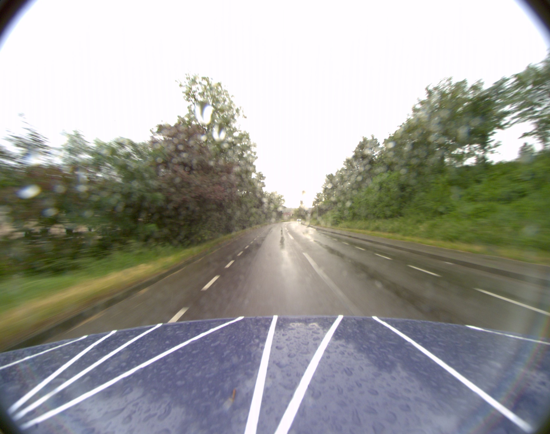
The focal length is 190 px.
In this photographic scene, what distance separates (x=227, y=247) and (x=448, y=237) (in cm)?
1107

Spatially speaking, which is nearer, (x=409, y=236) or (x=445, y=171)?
(x=409, y=236)

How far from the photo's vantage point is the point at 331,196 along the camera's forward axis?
4334 cm

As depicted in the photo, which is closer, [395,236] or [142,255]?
[142,255]

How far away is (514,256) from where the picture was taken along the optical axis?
6227 mm

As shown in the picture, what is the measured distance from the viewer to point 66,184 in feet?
17.4

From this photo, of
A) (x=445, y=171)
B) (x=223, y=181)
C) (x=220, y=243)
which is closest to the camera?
(x=223, y=181)

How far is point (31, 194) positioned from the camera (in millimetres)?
5636

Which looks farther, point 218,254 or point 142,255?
point 218,254

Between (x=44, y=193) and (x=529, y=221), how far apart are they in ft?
54.0

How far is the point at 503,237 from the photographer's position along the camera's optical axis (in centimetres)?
703

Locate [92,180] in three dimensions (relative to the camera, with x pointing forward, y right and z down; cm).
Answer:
(678, -644, -135)

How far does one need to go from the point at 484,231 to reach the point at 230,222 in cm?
1446

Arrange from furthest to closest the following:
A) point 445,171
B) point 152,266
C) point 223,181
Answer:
point 445,171, point 223,181, point 152,266

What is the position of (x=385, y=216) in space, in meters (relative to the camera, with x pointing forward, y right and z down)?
(16.48, 9.35, -0.22)

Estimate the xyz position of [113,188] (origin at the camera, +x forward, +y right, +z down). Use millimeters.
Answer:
(6075, -5115, -969)

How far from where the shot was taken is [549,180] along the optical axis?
325 inches

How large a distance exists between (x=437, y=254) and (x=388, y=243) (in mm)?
3326

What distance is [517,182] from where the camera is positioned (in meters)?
9.78

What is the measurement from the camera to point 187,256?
755 centimetres

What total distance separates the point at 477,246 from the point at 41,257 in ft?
48.0

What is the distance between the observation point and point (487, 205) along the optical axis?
9147 mm

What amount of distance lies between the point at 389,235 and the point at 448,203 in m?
3.81
